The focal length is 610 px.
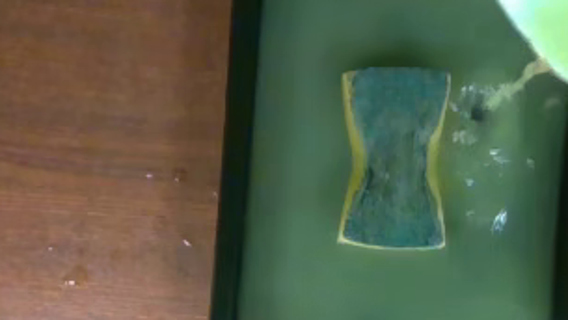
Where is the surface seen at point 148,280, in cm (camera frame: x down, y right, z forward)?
(6.7, -7.4, 34.9)

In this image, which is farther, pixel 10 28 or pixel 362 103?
pixel 10 28

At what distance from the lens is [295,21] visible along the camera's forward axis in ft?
1.117

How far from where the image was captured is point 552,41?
0.638 feet

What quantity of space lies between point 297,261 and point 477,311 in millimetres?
104

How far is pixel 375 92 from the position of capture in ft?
1.006

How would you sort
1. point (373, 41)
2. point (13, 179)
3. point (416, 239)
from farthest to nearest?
point (13, 179) > point (373, 41) > point (416, 239)

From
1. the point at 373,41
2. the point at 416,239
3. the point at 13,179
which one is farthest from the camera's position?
the point at 13,179

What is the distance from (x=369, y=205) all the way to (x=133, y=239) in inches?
5.31

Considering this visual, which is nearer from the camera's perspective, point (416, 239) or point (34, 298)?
point (416, 239)

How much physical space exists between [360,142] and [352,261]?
2.65 inches

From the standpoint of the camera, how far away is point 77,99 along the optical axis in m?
0.360

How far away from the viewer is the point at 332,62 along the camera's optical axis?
33.6 cm

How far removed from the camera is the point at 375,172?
0.308 m

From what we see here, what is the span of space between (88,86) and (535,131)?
246 mm

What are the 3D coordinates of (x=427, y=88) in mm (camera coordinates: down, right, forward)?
(-36, 72, 301)

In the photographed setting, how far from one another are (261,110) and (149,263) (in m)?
0.105

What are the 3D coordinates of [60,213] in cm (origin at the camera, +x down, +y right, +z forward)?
(3.0, -12.1, 35.8)

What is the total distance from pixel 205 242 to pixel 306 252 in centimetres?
5.6

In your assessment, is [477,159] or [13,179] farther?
[13,179]

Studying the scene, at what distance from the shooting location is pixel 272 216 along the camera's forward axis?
1.103 feet

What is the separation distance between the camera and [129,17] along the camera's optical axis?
358 millimetres

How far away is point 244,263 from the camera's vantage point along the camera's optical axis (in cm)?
33.6
